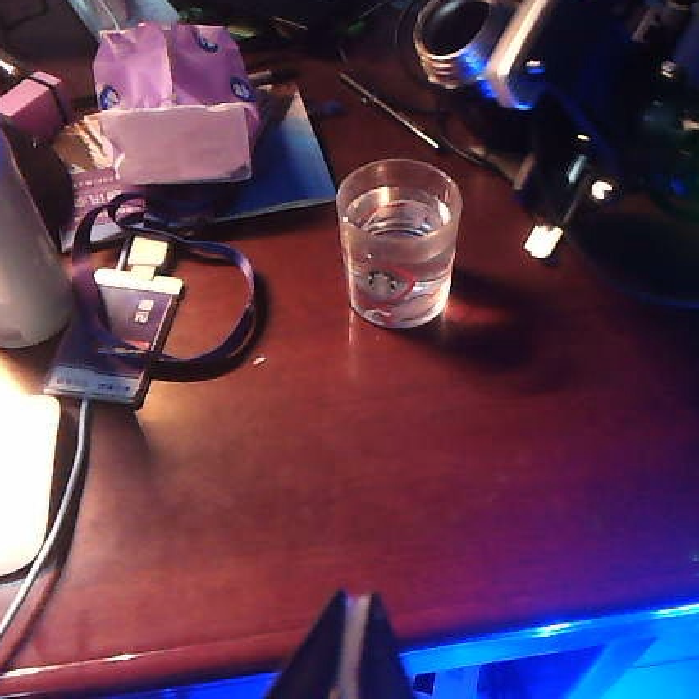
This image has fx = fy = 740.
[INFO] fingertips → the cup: 40.6 centimetres
